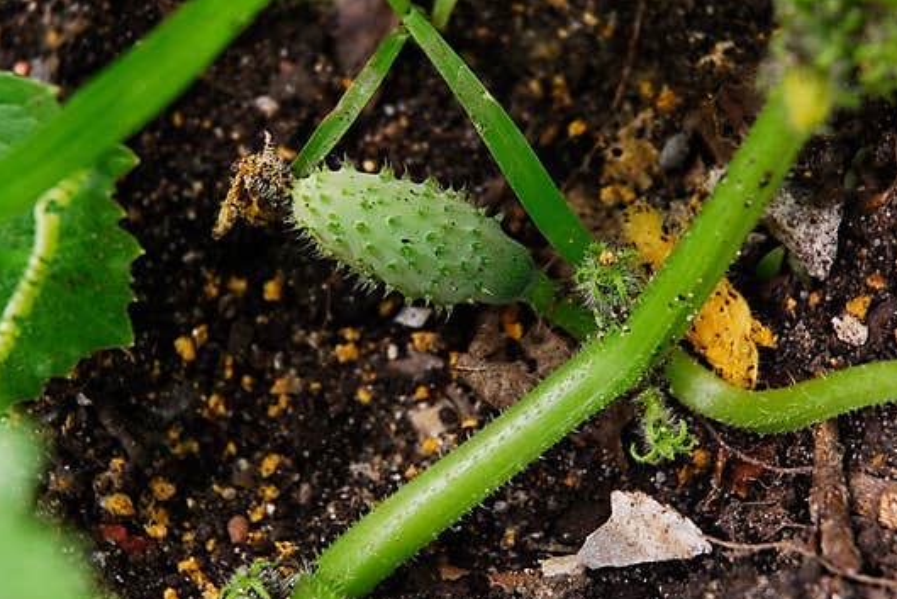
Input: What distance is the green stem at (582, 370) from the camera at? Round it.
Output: 32 centimeters
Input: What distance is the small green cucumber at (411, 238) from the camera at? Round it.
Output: 33 centimeters
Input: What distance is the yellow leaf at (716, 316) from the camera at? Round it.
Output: 35 centimeters
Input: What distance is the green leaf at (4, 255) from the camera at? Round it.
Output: 31 centimeters
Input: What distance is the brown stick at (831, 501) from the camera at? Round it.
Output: 32 centimeters
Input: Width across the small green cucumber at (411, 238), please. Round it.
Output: 2 centimeters
